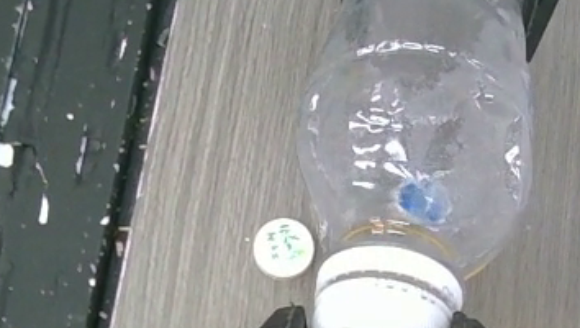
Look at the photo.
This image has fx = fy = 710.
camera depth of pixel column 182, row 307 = 35.7 centimeters.
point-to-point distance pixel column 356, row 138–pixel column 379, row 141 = 0.5 centimeters.
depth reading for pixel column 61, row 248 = 36.3 centimeters.
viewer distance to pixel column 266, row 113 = 38.2 centimeters.
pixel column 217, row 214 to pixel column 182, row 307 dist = 5.0 centimeters.
